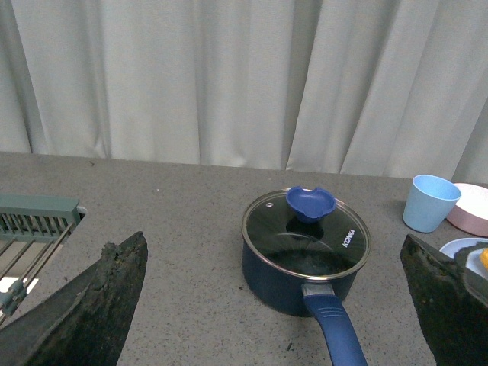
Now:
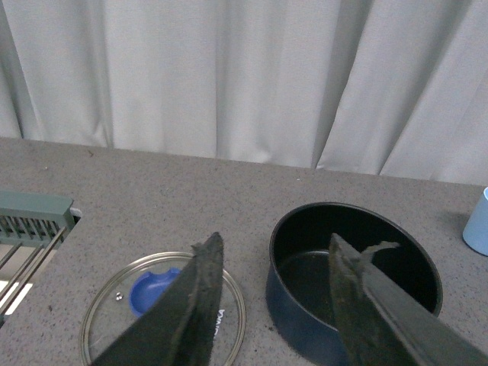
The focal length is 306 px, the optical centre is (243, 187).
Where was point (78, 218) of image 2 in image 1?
[83, 215]
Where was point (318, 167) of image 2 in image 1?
[287, 168]
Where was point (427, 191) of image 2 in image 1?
[379, 184]
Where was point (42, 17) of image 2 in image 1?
[53, 52]
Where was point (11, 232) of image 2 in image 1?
[26, 230]
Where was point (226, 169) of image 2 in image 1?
[208, 172]
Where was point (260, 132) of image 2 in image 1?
[236, 140]
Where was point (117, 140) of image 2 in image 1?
[114, 152]
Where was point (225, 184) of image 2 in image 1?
[207, 184]
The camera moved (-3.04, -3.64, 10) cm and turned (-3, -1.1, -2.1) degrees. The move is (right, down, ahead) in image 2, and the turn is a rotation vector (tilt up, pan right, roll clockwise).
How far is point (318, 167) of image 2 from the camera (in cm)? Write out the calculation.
Match in image 1: (287, 168)
Lens distortion: small
With the camera's turn undone = (287, 168) rotated by (3, 1.1, 2.1) degrees = (294, 154)
Parallax in x = 294 - 318 = -24 px
Pixels from centre = 294 - 243 = 51 px
Depth = (focal length × move right - pixels from centre × move ahead) / parallax = (306 × (-3.04) - 51 × 10) / (-24) = (-930.24 - 510) / (-24) = -1440.24 / (-24) = 60.0 cm
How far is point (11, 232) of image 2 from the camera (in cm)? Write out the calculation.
Match in image 1: (26, 230)
Lens distortion: small
With the camera's turn undone = (26, 230) rotated by (3, 1.1, 2.1) degrees = (35, 206)
Parallax in y = 206 - 232 = -26 px
Pixels from centre = 206 - 187 = 19 px
Depth = (focal length × move down - pixels from centre × move ahead) / parallax = (306 × (-3.64) - 19 × 10) / (-26) = (-1113.84 - 190) / (-26) = -1303.84 / (-26) = 50.1 cm
